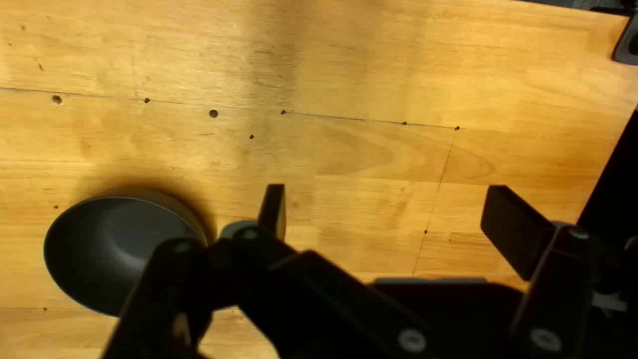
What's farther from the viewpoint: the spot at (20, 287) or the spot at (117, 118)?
spot at (20, 287)

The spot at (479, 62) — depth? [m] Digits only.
0.429

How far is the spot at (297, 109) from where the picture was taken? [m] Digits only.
0.432

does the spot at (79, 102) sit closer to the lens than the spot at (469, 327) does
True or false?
False.

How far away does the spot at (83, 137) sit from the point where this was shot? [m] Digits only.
0.423

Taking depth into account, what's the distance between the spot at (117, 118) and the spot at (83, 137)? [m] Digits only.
0.048

